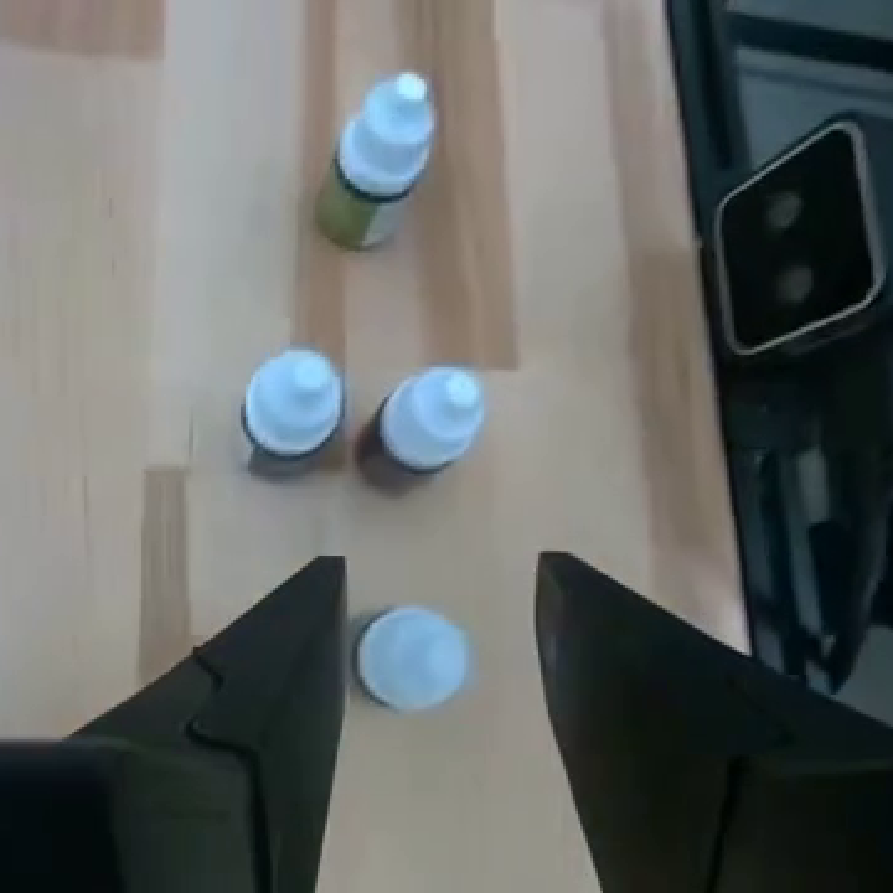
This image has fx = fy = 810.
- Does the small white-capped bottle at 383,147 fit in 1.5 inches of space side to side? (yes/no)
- yes
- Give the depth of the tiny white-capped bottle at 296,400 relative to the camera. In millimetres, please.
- 138 millimetres
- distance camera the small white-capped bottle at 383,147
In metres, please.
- 0.160 metres
